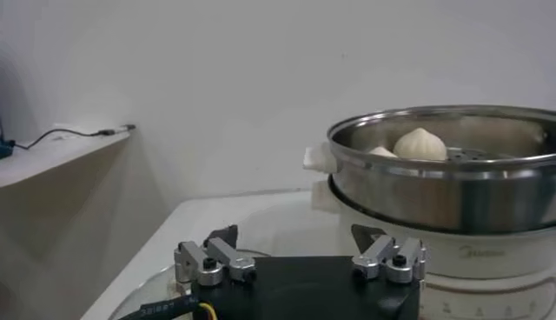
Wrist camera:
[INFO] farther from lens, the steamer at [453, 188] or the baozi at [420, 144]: baozi
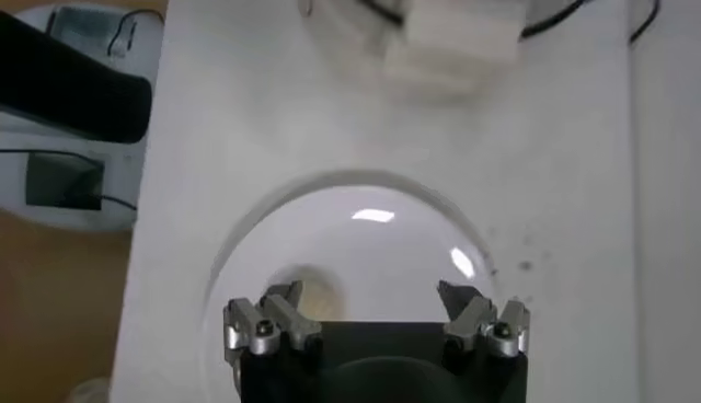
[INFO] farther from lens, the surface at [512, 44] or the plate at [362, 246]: plate at [362, 246]
